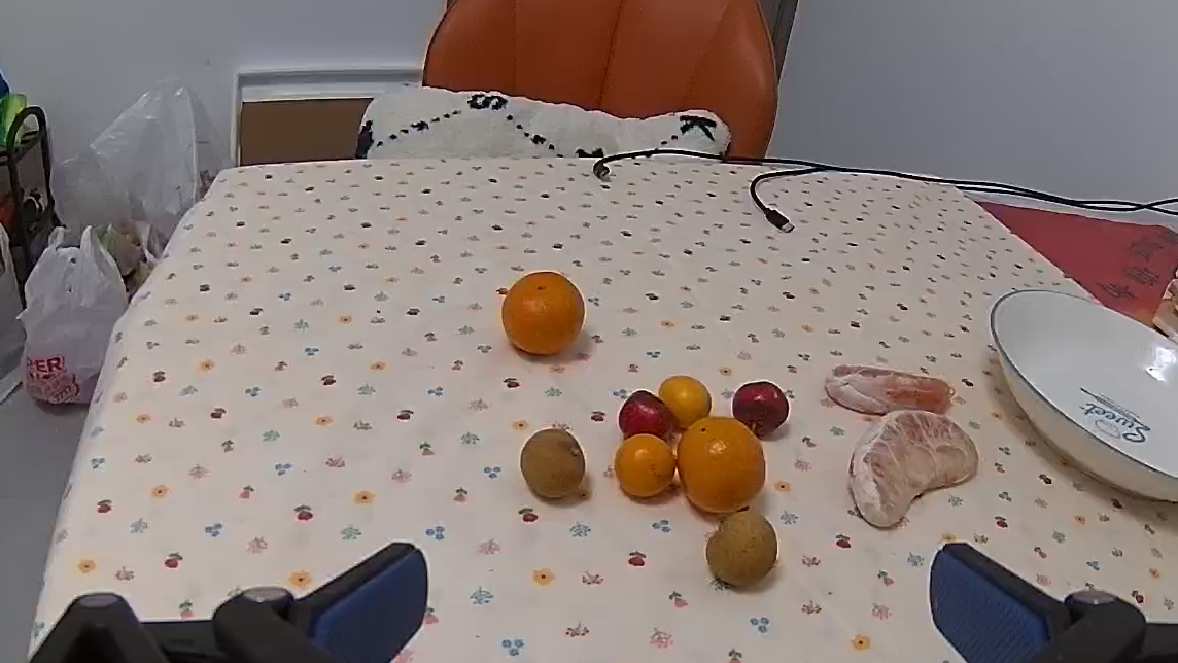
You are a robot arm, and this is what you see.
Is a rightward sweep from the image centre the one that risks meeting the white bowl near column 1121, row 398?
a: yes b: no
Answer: a
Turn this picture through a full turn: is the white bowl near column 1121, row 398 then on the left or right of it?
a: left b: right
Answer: b
